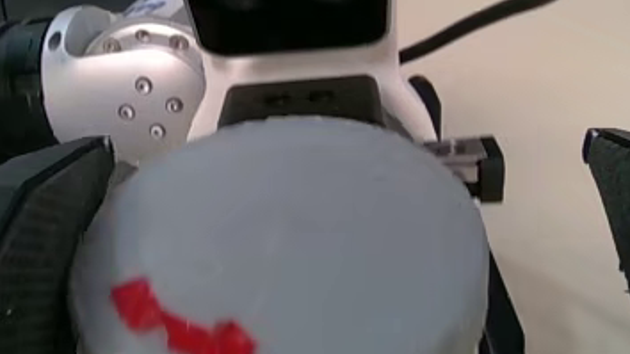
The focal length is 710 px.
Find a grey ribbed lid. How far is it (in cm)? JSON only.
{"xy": [323, 233], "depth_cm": 8.1}
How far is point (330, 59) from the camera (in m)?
0.154
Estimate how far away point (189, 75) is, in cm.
22.7
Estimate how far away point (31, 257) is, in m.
0.071
